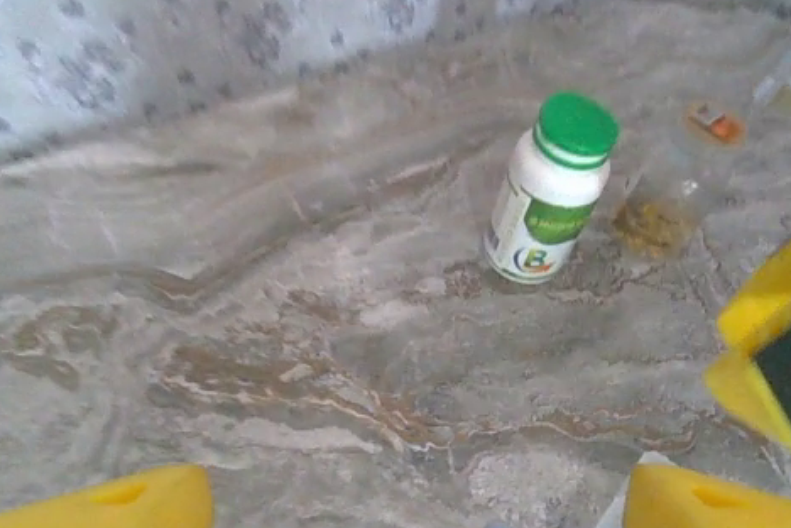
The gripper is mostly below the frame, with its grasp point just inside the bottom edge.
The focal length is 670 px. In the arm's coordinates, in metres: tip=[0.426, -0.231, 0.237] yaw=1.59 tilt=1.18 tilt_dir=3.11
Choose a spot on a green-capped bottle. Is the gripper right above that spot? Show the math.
Green-capped bottle: pixel (548, 193)
Spot straight below the gripper: below the picture
Gap right in the picture ≈ 0.083 m
Gap up in the picture ≈ 0.210 m
Picture right, in the arm's axes = (cos(yaw), sin(yaw)) = (cos(1.59), sin(1.59)) = (-0.019, 1.000)
Picture up, in the arm's axes = (-sin(yaw), cos(yaw)) = (-1.000, -0.019)
Move = gap right · picture right + gap up · picture up = 0.083 · (-0.019, 1.000) + 0.210 · (-1.000, -0.019) = (-0.212, 0.079) m
Goal = tip + move = (0.426, -0.231) + (-0.212, 0.079) = (0.214, -0.152) m
Distance to move = √((-0.212)² + 0.079²) = 0.226 m
Lined up (within 0.02 m)? 0.226 ≥ 0.02, so no
